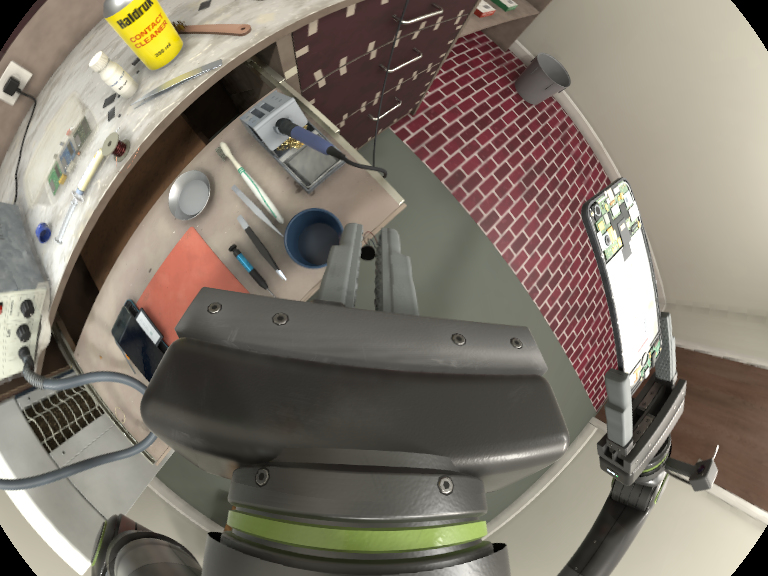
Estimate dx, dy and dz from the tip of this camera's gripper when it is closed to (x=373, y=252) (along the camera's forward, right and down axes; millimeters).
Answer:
(5, 2, 7)

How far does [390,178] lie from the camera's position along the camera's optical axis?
108.2cm

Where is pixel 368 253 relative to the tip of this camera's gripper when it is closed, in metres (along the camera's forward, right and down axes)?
(0.005, -0.001, 0.008)

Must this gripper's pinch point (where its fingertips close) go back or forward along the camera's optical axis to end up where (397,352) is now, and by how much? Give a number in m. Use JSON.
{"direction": "back", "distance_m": 0.093}

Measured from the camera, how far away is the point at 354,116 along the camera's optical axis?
681mm

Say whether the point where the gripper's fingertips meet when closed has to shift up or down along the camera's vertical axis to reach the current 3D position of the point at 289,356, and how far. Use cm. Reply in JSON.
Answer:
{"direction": "down", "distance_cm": 4.6}

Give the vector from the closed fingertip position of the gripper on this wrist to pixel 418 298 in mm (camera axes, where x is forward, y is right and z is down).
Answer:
(975, 153, 73)

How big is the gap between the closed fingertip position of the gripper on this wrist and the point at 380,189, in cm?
25.5

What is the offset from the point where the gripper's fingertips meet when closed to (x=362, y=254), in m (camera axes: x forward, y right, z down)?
(0.004, -0.005, 0.008)

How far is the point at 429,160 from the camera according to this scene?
1102mm

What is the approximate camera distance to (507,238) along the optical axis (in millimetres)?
1188

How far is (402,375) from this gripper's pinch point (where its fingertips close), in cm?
11.1

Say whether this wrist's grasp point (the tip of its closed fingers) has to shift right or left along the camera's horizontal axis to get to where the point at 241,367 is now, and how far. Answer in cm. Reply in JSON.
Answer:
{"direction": "left", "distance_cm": 2.4}

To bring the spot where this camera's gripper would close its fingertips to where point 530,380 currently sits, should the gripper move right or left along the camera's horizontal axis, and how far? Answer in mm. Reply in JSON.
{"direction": "right", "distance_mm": 50}

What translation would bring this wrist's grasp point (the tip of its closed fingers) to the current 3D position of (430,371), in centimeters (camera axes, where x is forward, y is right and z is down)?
(-9.4, 2.1, 5.0)

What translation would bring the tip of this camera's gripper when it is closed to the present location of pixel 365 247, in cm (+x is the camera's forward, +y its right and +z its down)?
(0.4, -0.3, 0.4)

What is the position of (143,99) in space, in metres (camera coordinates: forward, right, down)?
(0.198, -0.325, -0.255)
